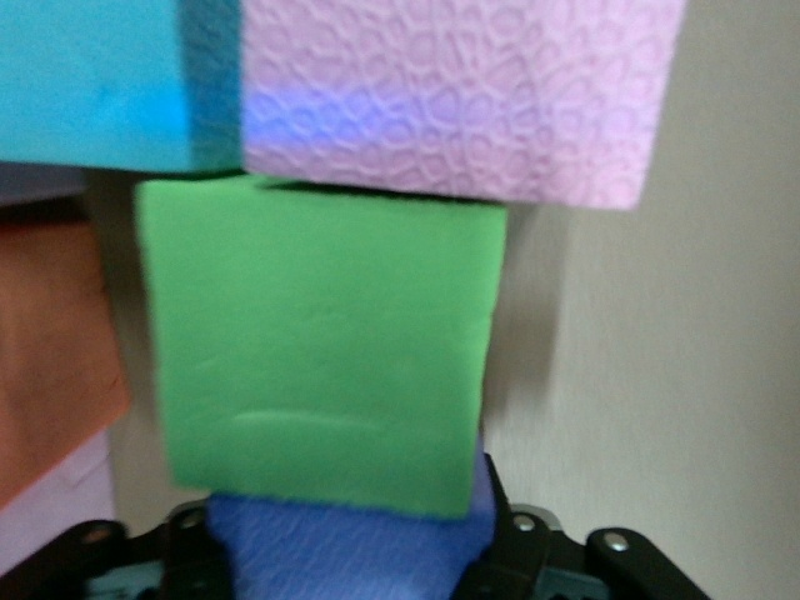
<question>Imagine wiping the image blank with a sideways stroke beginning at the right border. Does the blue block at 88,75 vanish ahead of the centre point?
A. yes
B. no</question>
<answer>B</answer>
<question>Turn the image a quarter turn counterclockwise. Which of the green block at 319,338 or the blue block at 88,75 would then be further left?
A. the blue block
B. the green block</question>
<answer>A</answer>
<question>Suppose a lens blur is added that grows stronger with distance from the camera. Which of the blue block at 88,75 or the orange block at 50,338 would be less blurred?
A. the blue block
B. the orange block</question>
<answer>A</answer>
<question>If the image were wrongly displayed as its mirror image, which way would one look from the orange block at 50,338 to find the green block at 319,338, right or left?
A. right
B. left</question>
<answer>B</answer>
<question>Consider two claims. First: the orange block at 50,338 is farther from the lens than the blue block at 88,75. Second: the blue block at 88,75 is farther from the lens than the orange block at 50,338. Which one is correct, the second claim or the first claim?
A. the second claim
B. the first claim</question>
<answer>B</answer>
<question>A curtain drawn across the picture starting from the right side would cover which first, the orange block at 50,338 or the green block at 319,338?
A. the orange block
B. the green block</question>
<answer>B</answer>
